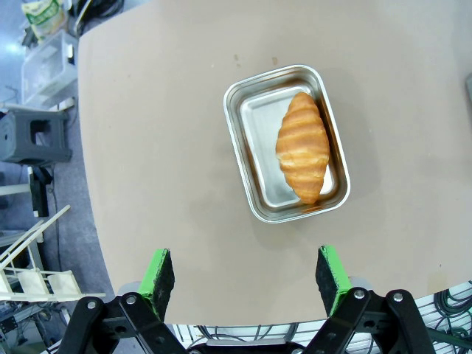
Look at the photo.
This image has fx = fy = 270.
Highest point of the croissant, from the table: 50 mm.
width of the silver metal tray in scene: 129 mm.
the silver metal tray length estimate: 190 mm.
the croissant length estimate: 147 mm.
